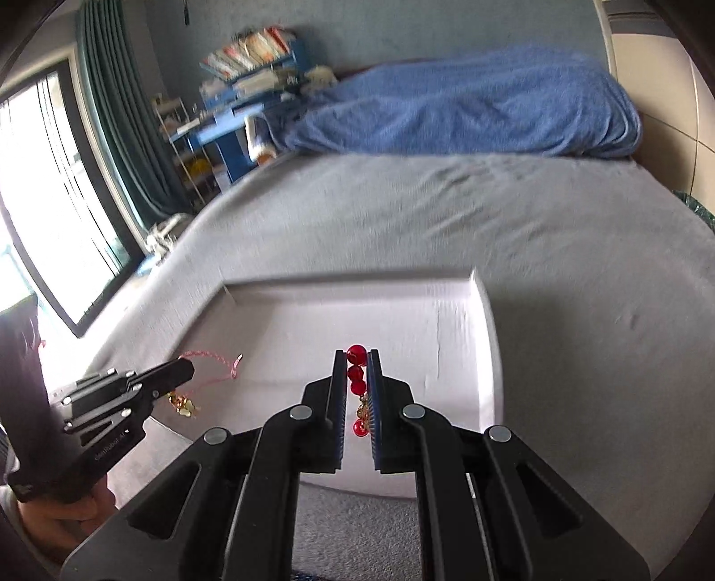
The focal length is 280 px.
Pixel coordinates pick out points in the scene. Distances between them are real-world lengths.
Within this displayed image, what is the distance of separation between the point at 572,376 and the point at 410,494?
15.4cm

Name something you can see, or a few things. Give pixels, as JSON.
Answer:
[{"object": "shelf", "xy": [249, 47]}, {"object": "pink cord bracelet", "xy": [209, 369]}]

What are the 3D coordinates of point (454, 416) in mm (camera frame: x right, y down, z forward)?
(71, 87, 171)

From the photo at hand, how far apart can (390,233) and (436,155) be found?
0.468 metres

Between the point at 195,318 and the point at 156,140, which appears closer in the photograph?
the point at 195,318

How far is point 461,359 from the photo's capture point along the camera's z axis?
20.4cm

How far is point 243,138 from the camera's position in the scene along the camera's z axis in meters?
1.662

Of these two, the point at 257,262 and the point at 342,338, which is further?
the point at 257,262

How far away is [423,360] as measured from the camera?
0.213m

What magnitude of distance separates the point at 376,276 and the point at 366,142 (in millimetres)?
704

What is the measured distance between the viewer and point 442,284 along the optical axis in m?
0.245

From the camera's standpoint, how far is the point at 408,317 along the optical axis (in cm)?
25.1

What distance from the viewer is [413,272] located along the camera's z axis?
248mm

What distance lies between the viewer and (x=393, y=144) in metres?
0.750

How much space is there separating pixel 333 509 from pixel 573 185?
2.100 feet

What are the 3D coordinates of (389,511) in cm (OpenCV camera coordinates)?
(2.3, 13.8, 13.3)

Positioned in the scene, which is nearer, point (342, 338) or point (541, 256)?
point (342, 338)

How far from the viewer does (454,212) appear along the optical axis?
39.0 cm
